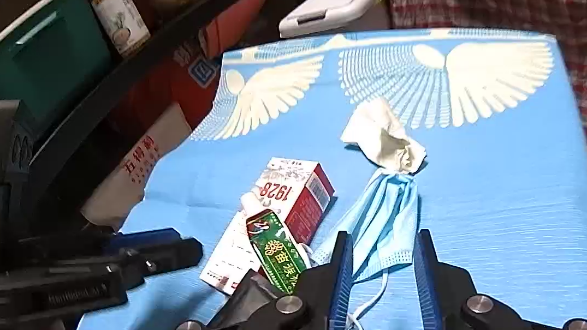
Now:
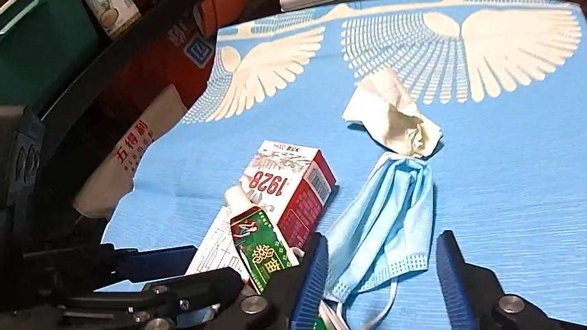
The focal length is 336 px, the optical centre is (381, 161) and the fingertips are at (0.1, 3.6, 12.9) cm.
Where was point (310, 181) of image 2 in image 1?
[312, 190]
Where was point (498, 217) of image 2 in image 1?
[473, 220]
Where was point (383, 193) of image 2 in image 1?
[376, 201]
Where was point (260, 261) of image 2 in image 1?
[271, 254]
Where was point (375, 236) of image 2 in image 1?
[369, 236]
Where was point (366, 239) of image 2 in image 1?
[361, 239]
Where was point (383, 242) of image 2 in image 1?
[375, 241]
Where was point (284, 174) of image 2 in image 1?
[289, 183]
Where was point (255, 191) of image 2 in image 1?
[265, 198]
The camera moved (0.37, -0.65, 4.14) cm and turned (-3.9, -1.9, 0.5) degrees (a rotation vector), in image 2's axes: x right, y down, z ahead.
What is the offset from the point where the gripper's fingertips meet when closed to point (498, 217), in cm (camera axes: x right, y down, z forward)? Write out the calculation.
In image 1: (473, 220)
Lens distortion: small
Corrected for the turn = (473, 220) rotated by (3.9, 1.9, -0.5) degrees = (485, 196)
Parallax in y = 196 - 217 = -21 px
Pixels from centre = 196 - 161 = 35 px
Depth = (focal length × move down - pixels from centre × move ahead) / parallax = (336 × (-0.65) - 35 × 4.14) / (-21) = (-218.4 - 144.9) / (-21) = -363.3 / (-21) = 17.3 cm
Right of the camera ≈ 6.4 cm
Down from the camera ≈ 3.0 cm
Offset = (right, down, depth) - fingertips = (6.4, 3.0, 17.3) - (0.1, 3.6, 12.9) = (6.3, -0.6, 4.4) cm
Is that point where the fingertips would close? no
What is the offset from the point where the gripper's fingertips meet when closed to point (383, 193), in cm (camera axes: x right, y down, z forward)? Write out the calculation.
In image 1: (376, 201)
Lens distortion: small
Corrected for the turn = (376, 201) rotated by (3.9, 1.9, -0.5) degrees = (387, 178)
Parallax in y = 178 - 193 = -15 px
Pixels from centre = 178 - 161 = 17 px
Depth = (focal length × move down - pixels from centre × move ahead) / parallax = (336 × (-0.65) - 17 × 4.14) / (-15) = (-218.4 - 70.38) / (-15) = -288.78 / (-15) = 19.3 cm
Right of the camera = (x - centre x) × depth / focal length = (383 - 381) × 19.3 / 336 = 0.1 cm
Down from the camera = (y - centre y) × depth / focal length = (193 - 161) × 19.3 / 336 = 1.8 cm
Offset = (right, down, depth) - fingertips = (0.1, 1.8, 19.3) - (0.1, 3.6, 12.9) = (0.0, -1.8, 6.4) cm
Is that point where the fingertips would close? no
